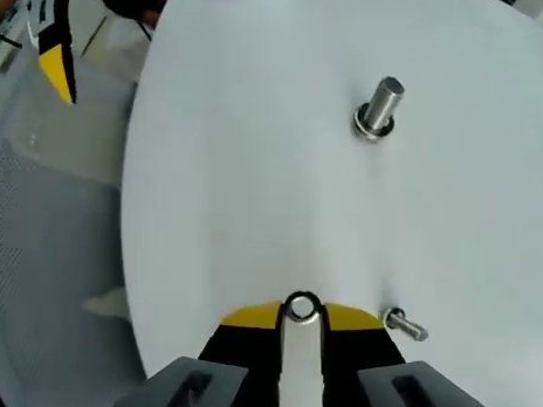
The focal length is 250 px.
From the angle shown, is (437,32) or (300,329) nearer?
(300,329)

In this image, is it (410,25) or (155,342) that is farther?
(410,25)

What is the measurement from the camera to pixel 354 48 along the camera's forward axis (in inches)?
9.10

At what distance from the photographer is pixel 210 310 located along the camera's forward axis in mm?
188

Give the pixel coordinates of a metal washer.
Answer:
[302,308]

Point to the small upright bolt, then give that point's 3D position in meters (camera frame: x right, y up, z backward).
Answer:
(404,323), at (0.093, -0.087, -0.144)

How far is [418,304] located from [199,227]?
198 millimetres

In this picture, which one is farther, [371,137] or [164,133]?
[164,133]

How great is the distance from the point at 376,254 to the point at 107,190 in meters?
0.268

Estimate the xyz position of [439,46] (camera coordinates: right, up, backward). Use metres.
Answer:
(0.221, 0.213, -0.226)

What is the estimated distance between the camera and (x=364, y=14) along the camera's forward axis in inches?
9.65

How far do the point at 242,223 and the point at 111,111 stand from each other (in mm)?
211

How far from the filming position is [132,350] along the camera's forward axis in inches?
7.66

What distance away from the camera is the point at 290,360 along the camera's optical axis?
173 mm

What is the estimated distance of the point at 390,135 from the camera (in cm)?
20.5

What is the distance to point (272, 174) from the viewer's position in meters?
0.207

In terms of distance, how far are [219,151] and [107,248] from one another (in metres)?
0.152

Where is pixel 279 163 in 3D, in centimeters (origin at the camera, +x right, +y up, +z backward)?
(0.6, 3.4, -20.9)

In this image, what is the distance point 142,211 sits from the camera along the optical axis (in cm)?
21.3
